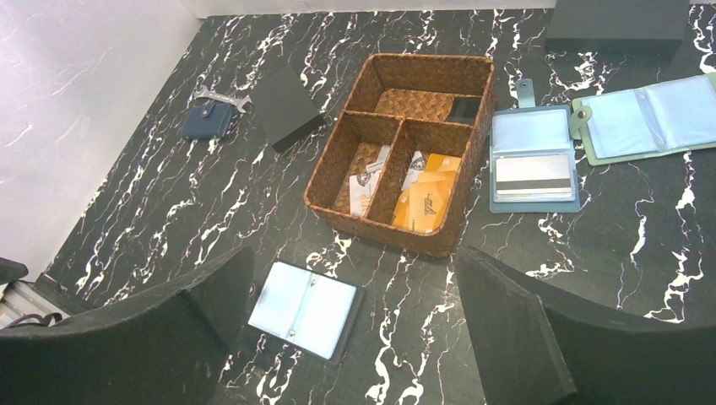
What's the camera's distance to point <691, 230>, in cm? 39cm
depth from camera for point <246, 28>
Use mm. 843mm
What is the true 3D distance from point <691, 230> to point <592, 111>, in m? 0.17m
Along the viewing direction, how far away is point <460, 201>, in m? 0.46m
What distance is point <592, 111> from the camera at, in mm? 438mm
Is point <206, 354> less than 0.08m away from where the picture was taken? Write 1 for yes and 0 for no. 0
